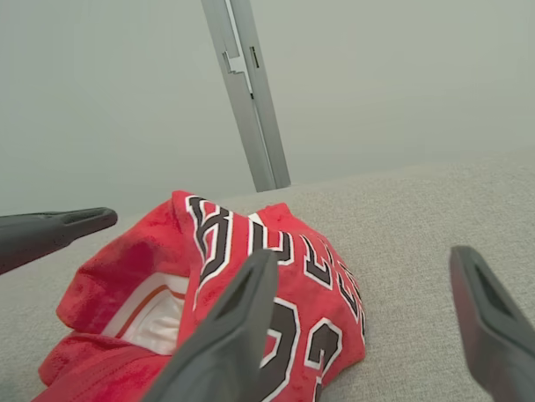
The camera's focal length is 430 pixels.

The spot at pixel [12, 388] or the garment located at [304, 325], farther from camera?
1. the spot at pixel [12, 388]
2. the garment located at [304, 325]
1.

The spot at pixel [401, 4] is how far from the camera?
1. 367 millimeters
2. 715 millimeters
2.

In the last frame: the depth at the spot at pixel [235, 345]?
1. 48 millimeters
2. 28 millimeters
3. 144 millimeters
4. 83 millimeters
4.

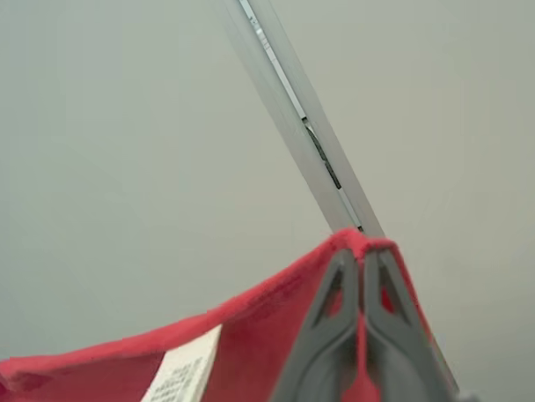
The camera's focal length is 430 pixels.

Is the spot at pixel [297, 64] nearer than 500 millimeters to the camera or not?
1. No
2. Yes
1.

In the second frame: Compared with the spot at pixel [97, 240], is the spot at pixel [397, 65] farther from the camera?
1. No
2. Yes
1.

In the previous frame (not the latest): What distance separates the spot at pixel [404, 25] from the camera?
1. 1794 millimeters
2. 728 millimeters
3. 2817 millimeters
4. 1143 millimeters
2.

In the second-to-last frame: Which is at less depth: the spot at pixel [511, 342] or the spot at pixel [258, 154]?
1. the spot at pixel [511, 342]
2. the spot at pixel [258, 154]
1.

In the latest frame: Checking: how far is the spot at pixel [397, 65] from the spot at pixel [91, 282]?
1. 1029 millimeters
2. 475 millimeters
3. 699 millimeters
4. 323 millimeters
3.

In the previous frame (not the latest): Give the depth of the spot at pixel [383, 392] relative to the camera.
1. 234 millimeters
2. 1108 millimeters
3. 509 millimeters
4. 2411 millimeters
1.

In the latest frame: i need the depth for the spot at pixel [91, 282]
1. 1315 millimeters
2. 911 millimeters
2.

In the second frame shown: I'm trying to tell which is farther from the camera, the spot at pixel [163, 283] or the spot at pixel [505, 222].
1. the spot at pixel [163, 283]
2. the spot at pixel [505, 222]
1.

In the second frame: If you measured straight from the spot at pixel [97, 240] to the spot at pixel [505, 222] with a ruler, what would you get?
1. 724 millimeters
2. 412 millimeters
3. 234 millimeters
1.

